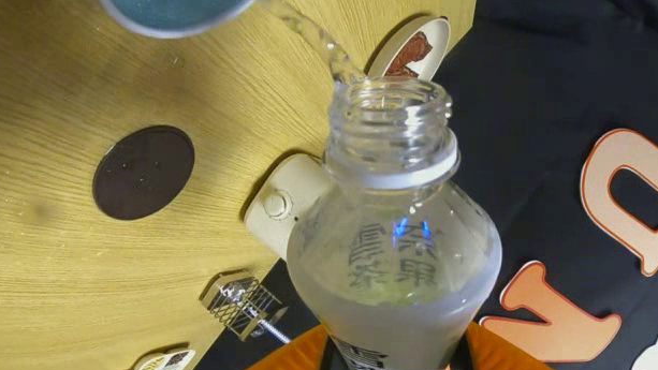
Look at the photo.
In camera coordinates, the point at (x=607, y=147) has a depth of 57.0 centimeters.
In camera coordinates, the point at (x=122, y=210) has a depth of 31.8 centimeters.
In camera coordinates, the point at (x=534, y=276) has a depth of 54.7 centimeters.
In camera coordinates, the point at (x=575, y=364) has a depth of 48.6 centimeters.
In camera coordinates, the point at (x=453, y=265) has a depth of 7.8 centimeters.
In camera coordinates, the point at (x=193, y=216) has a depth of 42.6 centimeters.
